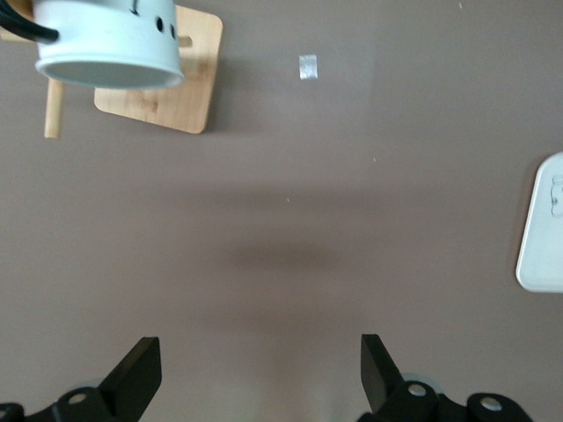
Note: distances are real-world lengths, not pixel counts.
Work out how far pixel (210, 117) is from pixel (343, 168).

0.211 meters.

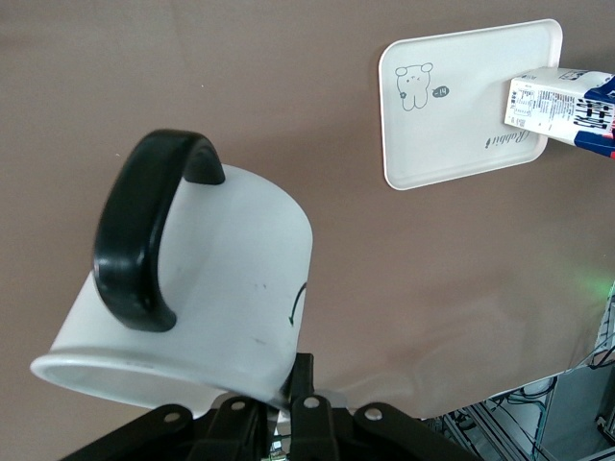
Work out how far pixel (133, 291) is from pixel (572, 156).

0.801 meters.

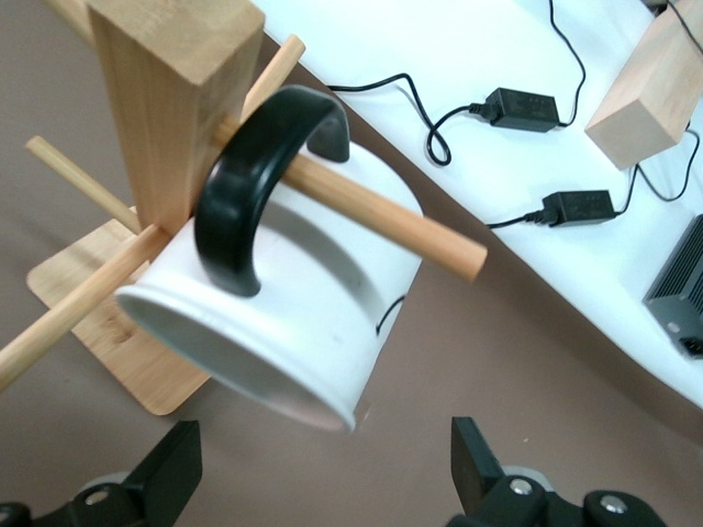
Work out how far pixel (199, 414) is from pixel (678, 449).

0.638 meters.

